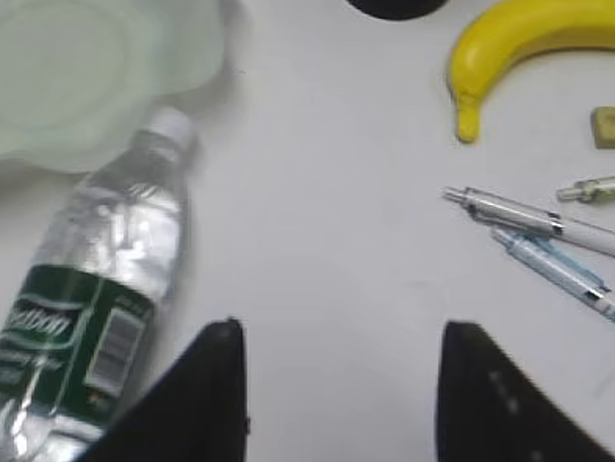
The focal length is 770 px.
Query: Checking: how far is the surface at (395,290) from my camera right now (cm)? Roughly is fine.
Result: 38 cm
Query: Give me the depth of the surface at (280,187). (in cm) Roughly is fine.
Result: 41 cm
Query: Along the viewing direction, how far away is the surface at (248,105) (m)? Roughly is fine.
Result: 0.43 m
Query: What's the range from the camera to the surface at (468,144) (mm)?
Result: 418 mm
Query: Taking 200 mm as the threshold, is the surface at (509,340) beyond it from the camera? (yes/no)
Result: yes
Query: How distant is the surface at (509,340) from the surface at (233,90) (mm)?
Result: 200 mm
